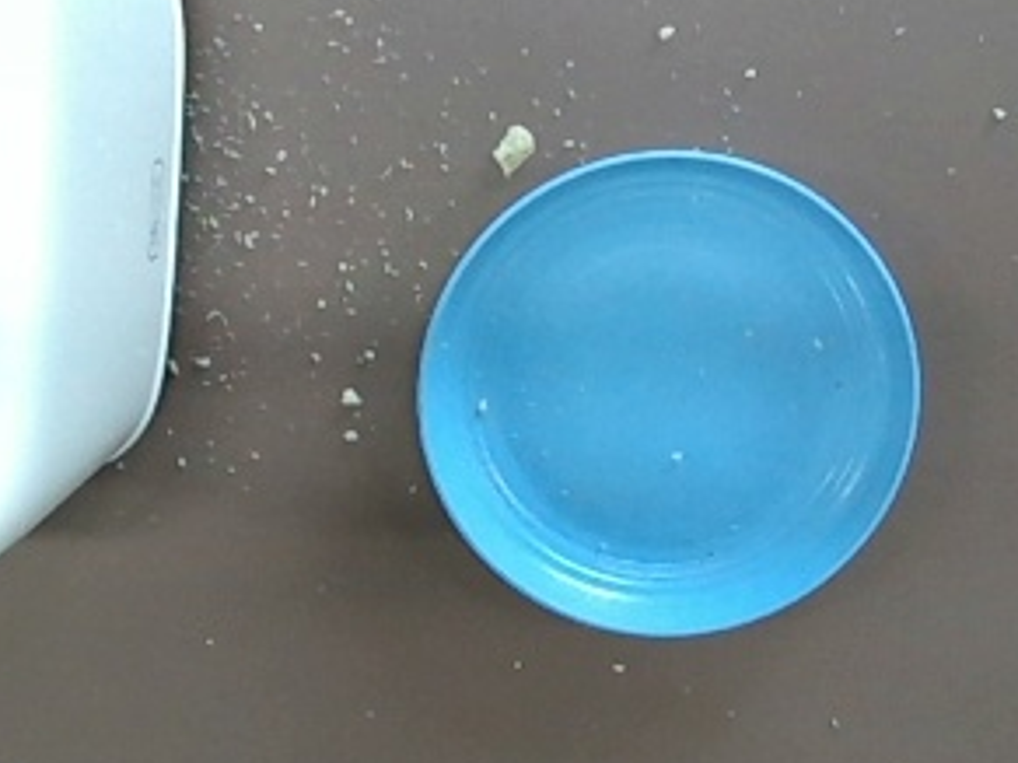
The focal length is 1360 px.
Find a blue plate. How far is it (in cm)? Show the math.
Pixel: (669, 386)
Edge pixels: (421, 393), (918, 393)
Size in the image = 918 - 421 = 497 px
Actual size ~ 19.8 cm
Depth = focal length * actual size / size in the image = 1360 * 19.8 / 497 = 54.2 cm
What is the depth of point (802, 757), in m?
0.594
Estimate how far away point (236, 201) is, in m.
0.550
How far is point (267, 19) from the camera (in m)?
0.536
